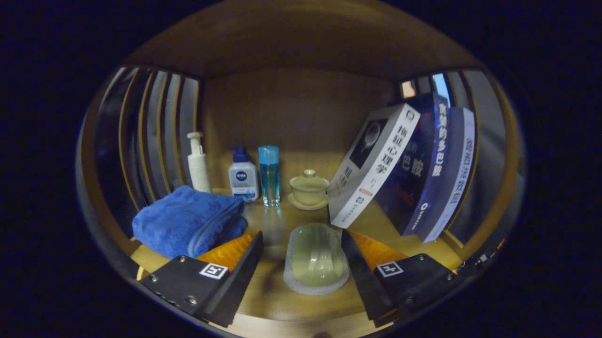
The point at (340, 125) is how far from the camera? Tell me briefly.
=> The point at (340, 125) sits about 13.5 inches away.
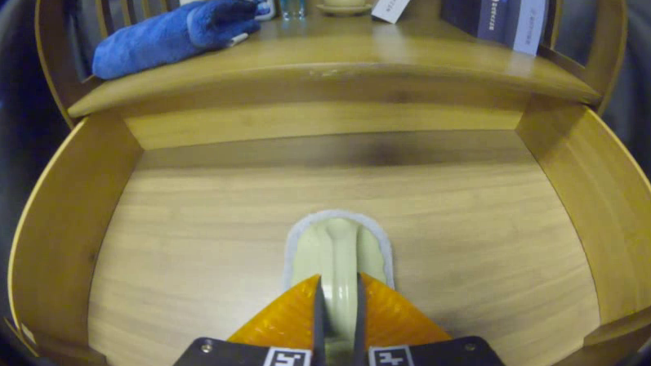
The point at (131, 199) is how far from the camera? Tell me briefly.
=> The point at (131, 199) sits about 9.7 inches away.
